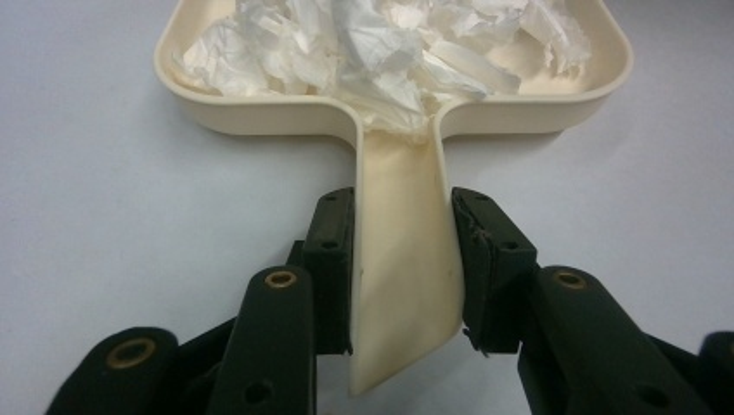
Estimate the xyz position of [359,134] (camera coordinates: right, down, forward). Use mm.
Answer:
(-2, -21, 109)

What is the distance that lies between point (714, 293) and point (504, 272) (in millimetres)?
104

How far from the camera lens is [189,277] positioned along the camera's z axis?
126 millimetres

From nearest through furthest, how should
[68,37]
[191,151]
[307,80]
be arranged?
[307,80] < [191,151] < [68,37]

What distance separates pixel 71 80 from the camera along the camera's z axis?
0.546 ft

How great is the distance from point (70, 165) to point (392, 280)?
0.452ft

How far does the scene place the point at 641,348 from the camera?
0.053 metres

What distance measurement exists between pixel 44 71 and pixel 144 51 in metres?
0.044

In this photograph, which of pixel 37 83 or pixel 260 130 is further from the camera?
pixel 37 83

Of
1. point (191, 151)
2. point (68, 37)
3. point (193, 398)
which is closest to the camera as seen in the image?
point (193, 398)

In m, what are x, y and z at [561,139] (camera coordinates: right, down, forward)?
(0.079, -0.027, 0.151)

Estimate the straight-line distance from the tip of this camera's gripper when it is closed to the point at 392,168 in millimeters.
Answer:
21

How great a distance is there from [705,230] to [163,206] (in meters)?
0.197

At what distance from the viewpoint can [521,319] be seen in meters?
0.075

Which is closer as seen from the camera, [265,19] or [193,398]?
[193,398]

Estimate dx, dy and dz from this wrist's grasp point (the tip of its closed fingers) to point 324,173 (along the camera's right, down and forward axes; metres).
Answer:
(-0.026, -0.019, 0.032)

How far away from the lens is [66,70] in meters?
0.169

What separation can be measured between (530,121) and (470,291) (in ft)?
0.244

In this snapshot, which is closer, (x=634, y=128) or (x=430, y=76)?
(x=430, y=76)

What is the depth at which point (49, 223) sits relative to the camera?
13.5cm

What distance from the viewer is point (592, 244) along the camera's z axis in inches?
5.15

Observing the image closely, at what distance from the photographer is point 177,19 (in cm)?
13.8

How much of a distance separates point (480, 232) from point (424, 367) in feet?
0.168

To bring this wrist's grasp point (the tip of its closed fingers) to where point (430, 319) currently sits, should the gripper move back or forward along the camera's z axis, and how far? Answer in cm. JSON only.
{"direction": "back", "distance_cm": 2.2}

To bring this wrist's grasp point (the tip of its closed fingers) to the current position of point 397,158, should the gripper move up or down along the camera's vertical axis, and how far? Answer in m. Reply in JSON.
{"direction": "up", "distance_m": 0.023}

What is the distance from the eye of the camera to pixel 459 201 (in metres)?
0.094

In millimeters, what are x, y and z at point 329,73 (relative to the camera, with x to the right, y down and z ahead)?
(-12, -45, 127)
